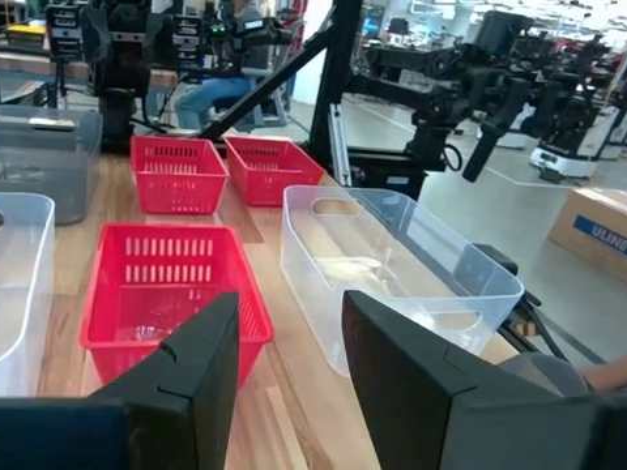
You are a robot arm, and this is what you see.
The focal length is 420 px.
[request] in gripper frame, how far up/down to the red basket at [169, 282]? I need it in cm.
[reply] Down: 11.6cm.
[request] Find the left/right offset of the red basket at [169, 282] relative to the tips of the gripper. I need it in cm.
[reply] Left: 9.3cm.
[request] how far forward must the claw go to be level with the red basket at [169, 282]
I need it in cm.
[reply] 25.5cm.
